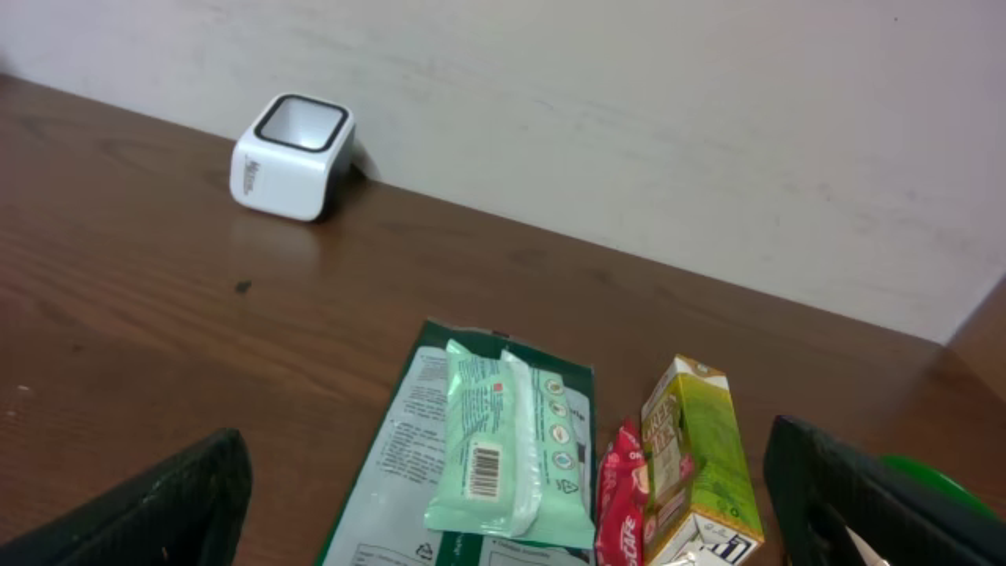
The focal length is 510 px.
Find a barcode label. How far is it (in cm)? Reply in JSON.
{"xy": [483, 463], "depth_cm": 26.1}
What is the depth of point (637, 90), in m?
0.537
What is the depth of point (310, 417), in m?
0.300
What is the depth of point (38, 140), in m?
0.495
